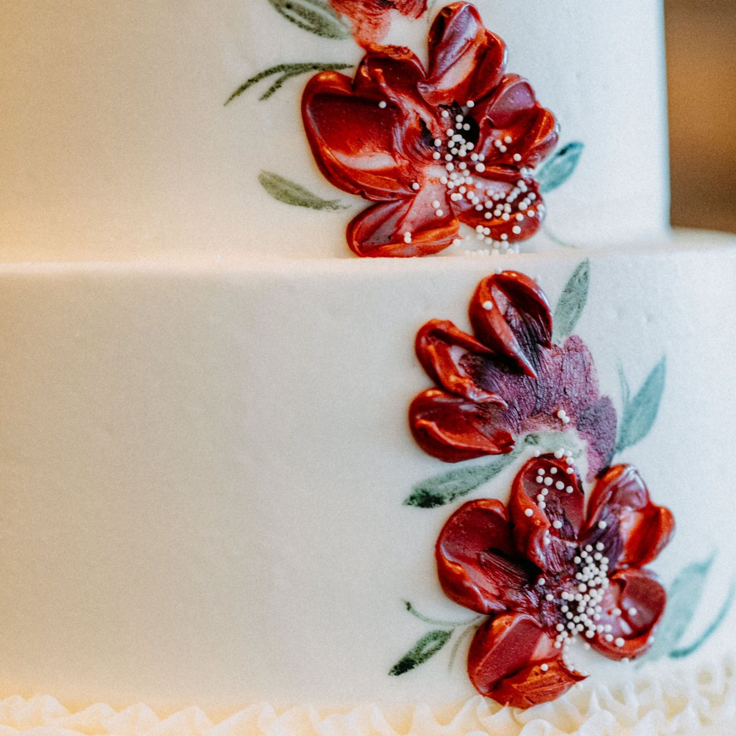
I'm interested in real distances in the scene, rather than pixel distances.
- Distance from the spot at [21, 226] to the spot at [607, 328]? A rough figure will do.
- 14 centimeters
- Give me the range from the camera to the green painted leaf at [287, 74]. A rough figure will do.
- 58 centimeters
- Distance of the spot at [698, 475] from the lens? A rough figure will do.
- 63 centimeters
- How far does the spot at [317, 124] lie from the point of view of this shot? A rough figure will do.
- 59 centimeters
